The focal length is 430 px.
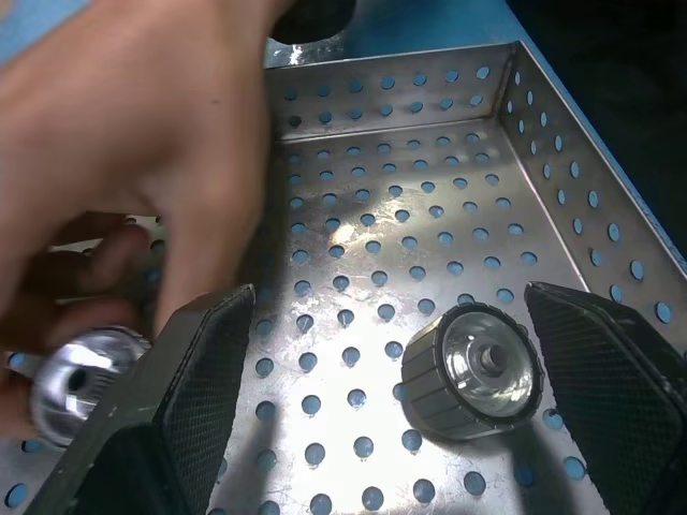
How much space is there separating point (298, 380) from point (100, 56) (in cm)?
10.6

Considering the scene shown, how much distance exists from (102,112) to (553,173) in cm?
16.2

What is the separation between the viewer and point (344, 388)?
0.138m

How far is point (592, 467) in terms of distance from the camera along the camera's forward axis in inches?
3.07

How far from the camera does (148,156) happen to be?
104 mm

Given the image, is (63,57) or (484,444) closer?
(63,57)

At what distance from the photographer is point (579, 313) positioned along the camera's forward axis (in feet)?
0.267

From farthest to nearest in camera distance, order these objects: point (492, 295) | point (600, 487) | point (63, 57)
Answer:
point (492, 295)
point (63, 57)
point (600, 487)

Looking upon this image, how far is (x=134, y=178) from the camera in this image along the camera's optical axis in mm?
107

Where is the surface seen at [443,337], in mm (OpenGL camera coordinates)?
(27, -22, -116)

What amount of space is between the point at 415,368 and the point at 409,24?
24.2 centimetres

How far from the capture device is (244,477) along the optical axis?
0.123m

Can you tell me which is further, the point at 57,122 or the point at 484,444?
the point at 484,444

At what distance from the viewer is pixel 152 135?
10.2 centimetres

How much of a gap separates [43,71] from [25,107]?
0.037 ft

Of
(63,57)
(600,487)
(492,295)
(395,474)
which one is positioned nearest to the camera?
(600,487)

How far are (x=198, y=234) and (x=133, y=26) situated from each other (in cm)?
5.2

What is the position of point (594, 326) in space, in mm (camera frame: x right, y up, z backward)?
(46, -12, -77)

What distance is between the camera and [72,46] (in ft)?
0.320

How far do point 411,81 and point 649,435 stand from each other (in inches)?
6.78

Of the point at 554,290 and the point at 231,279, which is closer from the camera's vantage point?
the point at 554,290

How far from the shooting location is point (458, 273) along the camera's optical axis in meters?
0.162

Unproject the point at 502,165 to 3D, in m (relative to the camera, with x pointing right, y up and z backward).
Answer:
(0.073, 0.044, -0.194)
